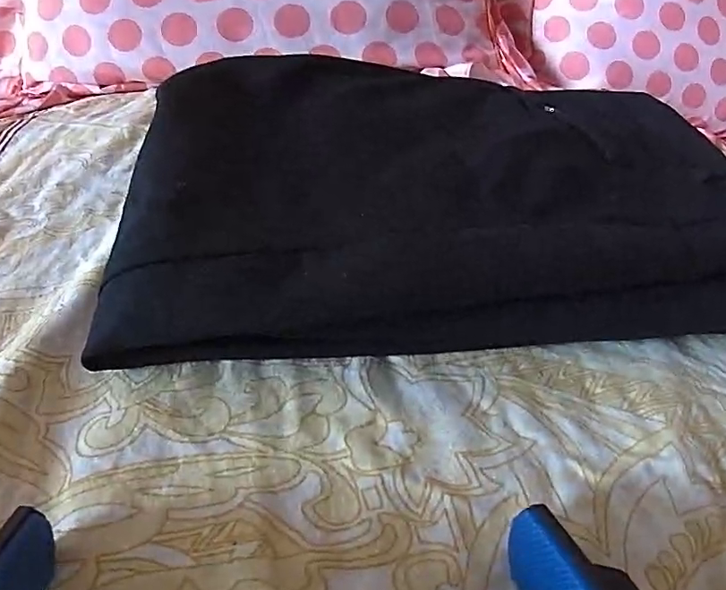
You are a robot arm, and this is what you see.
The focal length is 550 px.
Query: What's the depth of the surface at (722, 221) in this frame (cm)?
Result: ~20.7 cm
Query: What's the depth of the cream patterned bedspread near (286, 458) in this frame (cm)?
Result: ~13.3 cm
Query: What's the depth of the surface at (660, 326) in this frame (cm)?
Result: ~17.6 cm
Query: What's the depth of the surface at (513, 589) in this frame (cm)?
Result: ~10.6 cm
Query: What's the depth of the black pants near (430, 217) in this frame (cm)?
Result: ~19.0 cm
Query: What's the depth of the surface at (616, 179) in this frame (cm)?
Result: ~23.2 cm
